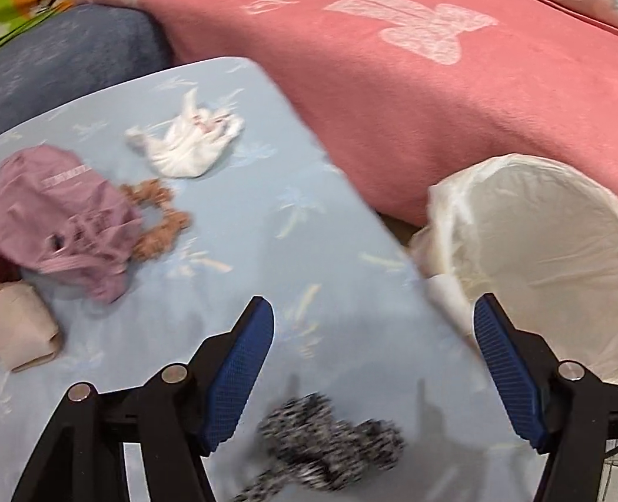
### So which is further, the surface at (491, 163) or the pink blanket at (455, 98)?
It's the pink blanket at (455, 98).

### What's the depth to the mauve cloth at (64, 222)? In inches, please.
8.1 in.

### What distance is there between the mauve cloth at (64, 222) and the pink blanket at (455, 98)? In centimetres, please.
~38.7 cm

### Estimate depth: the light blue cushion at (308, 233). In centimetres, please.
The depth is 27.7 cm.

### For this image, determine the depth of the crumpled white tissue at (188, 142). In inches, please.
Depth: 12.1 in.

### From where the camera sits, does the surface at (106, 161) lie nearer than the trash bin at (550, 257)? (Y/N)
Y

